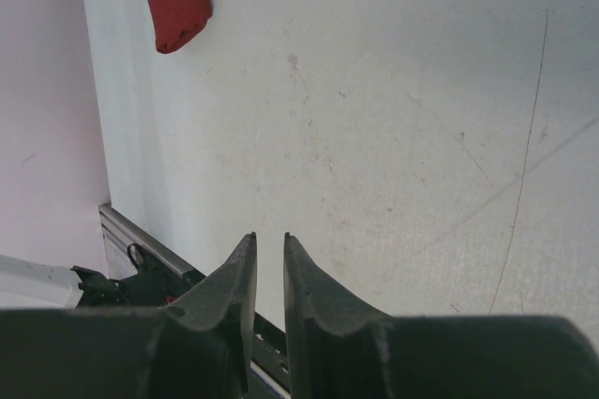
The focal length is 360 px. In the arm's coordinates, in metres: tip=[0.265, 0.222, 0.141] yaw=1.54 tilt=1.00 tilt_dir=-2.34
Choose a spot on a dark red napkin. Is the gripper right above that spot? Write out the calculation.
Dark red napkin: at (180, 16)
Going straight down, the gripper lands at: (422, 188)
Gap right in the picture ≈ -0.255 m
Gap up in the picture ≈ 0.133 m
Picture right, in the arm's axes = (cos(yaw), sin(yaw)) = (cos(1.54), sin(1.54)) = (0.031, 1.000)
Picture up, in the arm's axes = (-sin(yaw), cos(yaw)) = (-1.000, 0.031)
Move = gap right × picture right + gap up × picture up = -0.255 × (0.031, 1.000) + 0.133 × (-1.000, 0.031) = (-0.141, -0.251) m
Target = tip + move = (0.265, 0.222) + (-0.141, -0.251) = (0.124, -0.029) m
Distance to move = √((-0.141)² + (-0.251)²) = 0.288 m
Lined up (within 0.02 m)? 0.288 ≥ 0.02, so no
